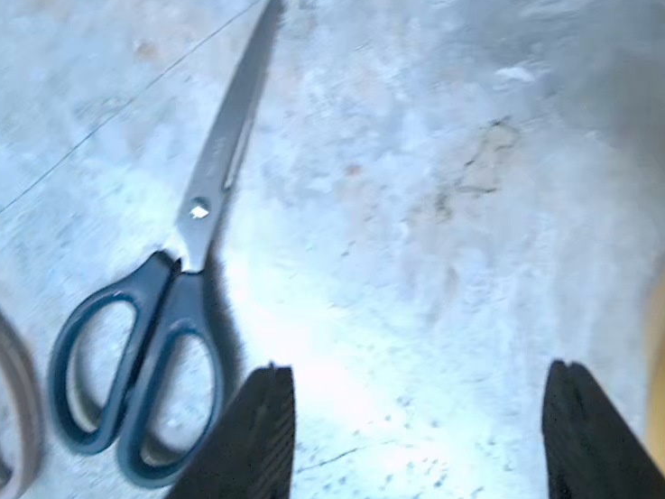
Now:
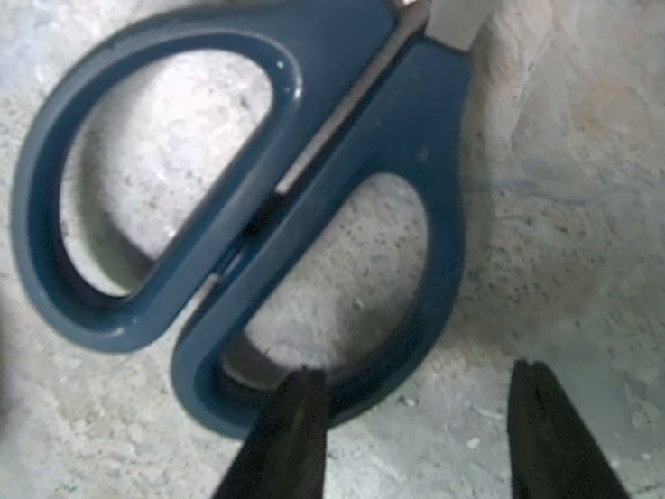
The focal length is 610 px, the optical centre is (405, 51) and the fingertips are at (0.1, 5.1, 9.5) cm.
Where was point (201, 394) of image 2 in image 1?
[131, 466]
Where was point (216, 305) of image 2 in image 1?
[126, 417]
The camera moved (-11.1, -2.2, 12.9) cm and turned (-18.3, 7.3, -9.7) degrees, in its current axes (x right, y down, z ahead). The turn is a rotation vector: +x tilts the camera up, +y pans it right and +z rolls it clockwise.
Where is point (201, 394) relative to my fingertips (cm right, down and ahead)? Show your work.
Same point in image 1: (131, 466)
Lens distortion: small, but non-square pixels can throw off triangulation
Estimated depth ~ 9.9 cm
Right of the camera ~ -3.3 cm
Down from the camera ~ 5.2 cm
From the fingertips = (right, down, depth) - fingertips = (-3.3, 5.2, 9.9) - (0.1, 5.1, 9.5) = (-3.4, 0.1, 0.4) cm
Between the fingers? maybe
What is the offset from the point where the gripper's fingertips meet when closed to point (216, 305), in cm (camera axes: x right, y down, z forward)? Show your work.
Same point in image 1: (126, 417)
Lens distortion: small, but non-square pixels can throw off triangulation
Estimated depth ~ 9.6 cm
Right of the camera ~ -3.0 cm
Down from the camera ~ 3.7 cm
From the fingertips = (right, down, depth) - fingertips = (-3.0, 3.7, 9.6) - (0.1, 5.1, 9.5) = (-3.1, -1.4, 0.1) cm
Between the fingers? maybe
